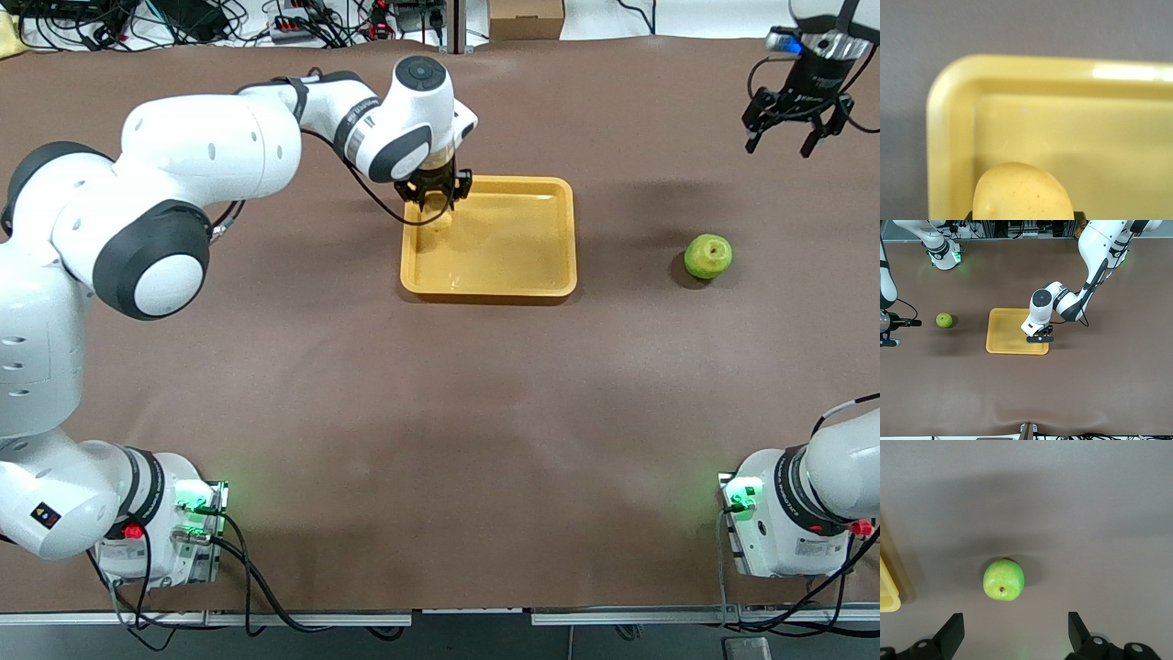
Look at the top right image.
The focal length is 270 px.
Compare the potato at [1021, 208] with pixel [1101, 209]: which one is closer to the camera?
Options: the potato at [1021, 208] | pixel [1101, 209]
the potato at [1021, 208]
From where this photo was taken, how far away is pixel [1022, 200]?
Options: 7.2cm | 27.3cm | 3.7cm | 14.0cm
14.0cm
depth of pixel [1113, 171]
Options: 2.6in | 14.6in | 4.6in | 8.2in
8.2in
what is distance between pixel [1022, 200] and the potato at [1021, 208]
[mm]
4mm
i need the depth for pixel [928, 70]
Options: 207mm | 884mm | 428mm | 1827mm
207mm
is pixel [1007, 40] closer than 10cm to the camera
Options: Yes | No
No
